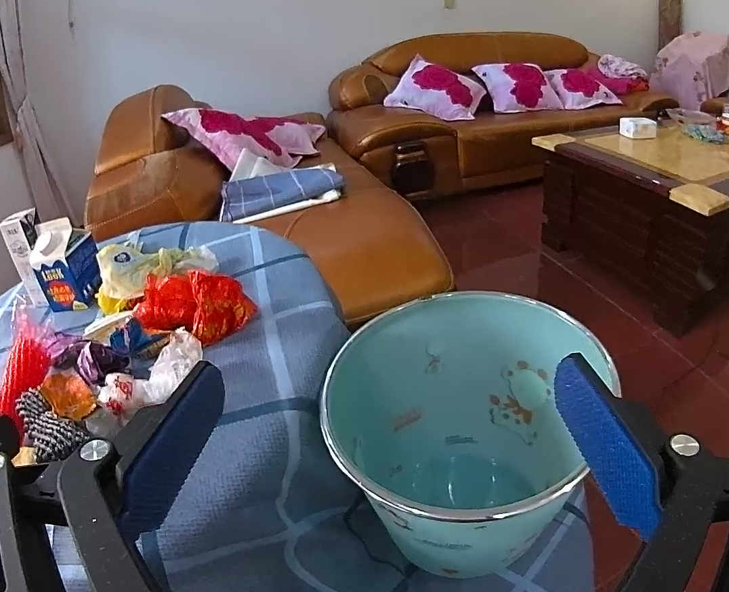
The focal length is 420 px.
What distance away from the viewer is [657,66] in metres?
2.613

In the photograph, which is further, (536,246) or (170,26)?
(170,26)

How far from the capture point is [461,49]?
2243 mm

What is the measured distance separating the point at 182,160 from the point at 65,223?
948 millimetres

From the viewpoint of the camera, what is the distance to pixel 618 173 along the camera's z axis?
3.438 ft

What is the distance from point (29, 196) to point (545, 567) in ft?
9.202

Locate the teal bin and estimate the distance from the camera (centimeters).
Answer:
(457, 429), 45.6 centimeters

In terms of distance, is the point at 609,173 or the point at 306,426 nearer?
the point at 306,426

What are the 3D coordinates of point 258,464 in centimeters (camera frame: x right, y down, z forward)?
(-6.6, 10.6, 24.0)

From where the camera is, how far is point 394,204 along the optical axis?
112.4 cm

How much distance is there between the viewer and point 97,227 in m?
1.094

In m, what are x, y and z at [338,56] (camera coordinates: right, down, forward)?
(-0.182, -1.517, 2.363)

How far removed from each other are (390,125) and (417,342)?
1620mm

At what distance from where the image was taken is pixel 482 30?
2482 millimetres

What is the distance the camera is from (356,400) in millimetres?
345

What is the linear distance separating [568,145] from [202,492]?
1.456 metres

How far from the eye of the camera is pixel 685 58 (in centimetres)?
225.7

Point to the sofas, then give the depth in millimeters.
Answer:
[457, 118], 1971 millimeters

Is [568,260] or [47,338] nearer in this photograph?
[47,338]
